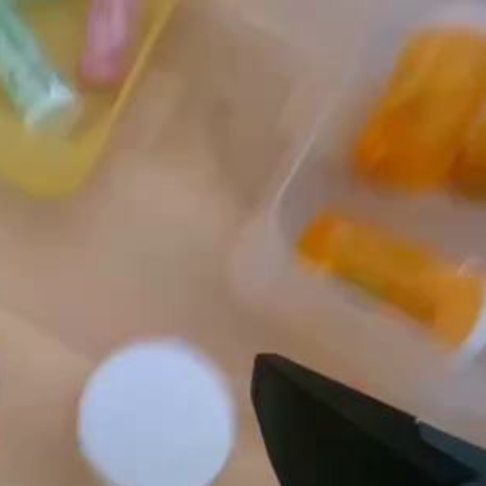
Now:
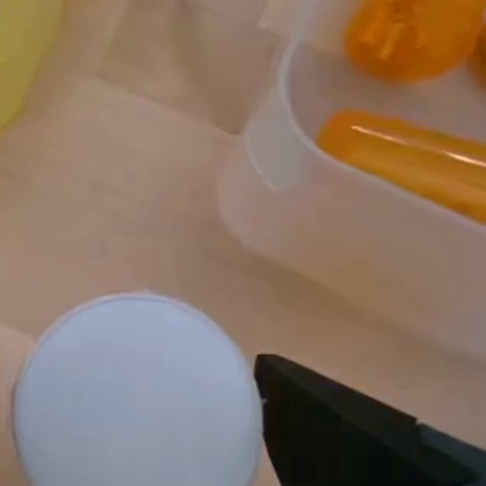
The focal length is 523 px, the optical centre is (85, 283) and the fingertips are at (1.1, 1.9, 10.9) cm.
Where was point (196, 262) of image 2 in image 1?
[211, 313]
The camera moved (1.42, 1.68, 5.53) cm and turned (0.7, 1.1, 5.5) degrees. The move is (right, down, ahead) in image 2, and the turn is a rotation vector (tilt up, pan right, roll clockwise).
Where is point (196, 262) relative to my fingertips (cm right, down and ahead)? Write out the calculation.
In image 1: (211, 313)
Lens distortion: small
Without the rotation = (211, 313) rotated by (-0.7, -1.1, -5.5) degrees = (203, 308)
Disparity in y = 308 - 262 = 46 px
Pixels from centre = 308 - 283 = 25 px
Depth = (focal length * move down - pixels from centre * move ahead) / disparity = (523 * 1.68 - 25 * 5.53) / 46 = (878.64 - 138.25) / 46 = 740.39 / 46 = 16.1 cm
Right of the camera = (x - centre x) * depth / focal length = (196 - 85) * 16.1 / 523 = 3.4 cm
Down from the camera = (y - centre y) * depth / focal length = (262 - 283) * 16.1 / 523 = -0.6 cm
From the fingertips = (right, down, depth) - fingertips = (3.4, -0.6, 16.1) - (1.1, 1.9, 10.9) = (2.3, -2.5, 5.2) cm
If I closed now, would that point be between the fingertips? no
